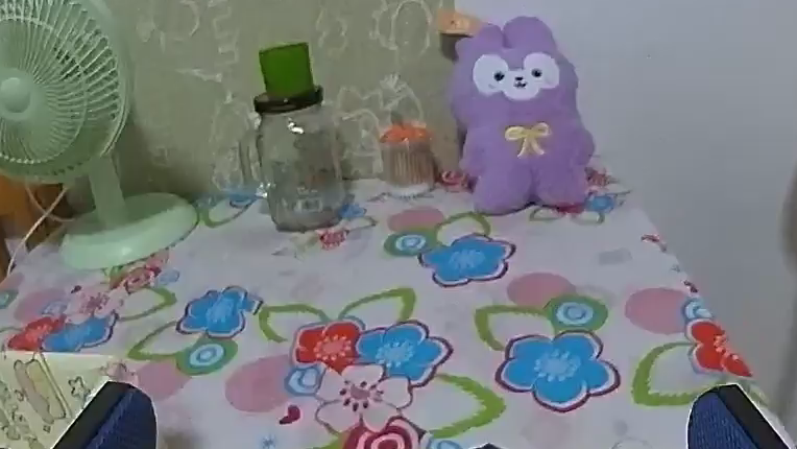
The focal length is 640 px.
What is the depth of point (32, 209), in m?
0.769
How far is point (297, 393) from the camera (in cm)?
41.6
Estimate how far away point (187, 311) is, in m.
0.535
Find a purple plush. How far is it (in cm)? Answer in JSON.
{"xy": [527, 147], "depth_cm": 62.6}
